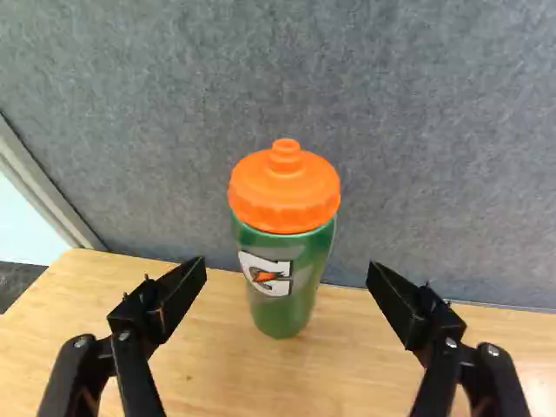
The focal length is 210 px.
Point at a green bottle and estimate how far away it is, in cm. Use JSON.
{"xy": [295, 300], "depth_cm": 17.1}
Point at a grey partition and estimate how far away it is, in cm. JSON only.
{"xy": [416, 130], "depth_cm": 16.7}
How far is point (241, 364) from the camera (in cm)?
22.3
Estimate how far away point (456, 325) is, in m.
0.099
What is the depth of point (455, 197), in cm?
20.4
